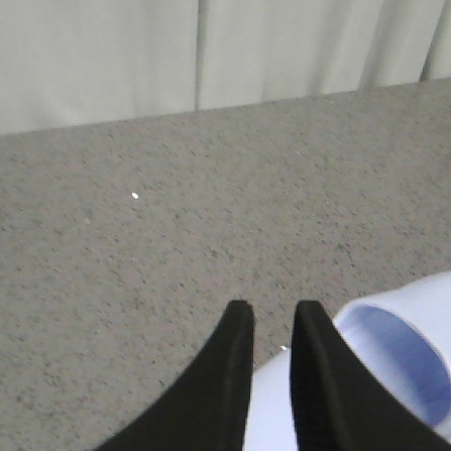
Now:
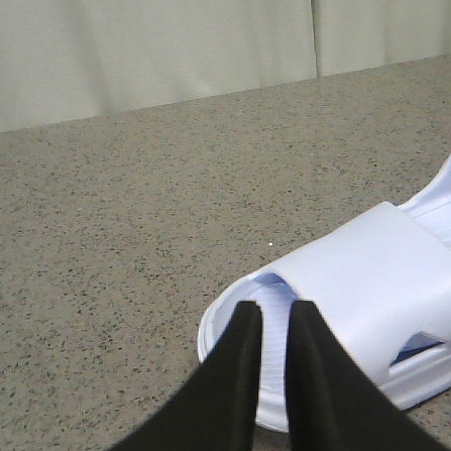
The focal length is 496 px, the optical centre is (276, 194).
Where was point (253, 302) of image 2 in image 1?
on the gripper
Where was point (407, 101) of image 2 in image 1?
[284, 159]
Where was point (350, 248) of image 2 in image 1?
[268, 425]
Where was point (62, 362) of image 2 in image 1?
out of view
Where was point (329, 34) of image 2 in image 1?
[213, 73]
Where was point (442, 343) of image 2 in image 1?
out of view
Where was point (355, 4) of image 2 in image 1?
[242, 47]
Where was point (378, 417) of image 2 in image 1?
on the gripper
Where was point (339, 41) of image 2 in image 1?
[222, 80]
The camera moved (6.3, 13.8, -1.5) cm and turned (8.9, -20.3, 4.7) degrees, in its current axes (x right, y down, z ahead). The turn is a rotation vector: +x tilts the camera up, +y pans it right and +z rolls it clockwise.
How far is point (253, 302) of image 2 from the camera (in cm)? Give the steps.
Same point in image 1: it moves with the camera, so can't triangulate
Estimated depth ~ 11.0 cm
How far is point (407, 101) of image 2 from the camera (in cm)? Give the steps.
Same point in image 1: (284, 159)
Lens distortion: small
Corrected for the turn = (284, 159) rotated by (-8.9, 20.3, -4.7) degrees = (469, 229)
Shift in y = 229 - 101 = 128 px
Pixels from centre = 229 - 194 = 35 px
Depth = (focal length * move down - pixels from centre * move ahead) / shift = (496 * 13.8 - 35 * (-1.5)) / 128 = (6844.8 - (-52.5)) / 128 = 6897.3 / 128 = 53.9 cm
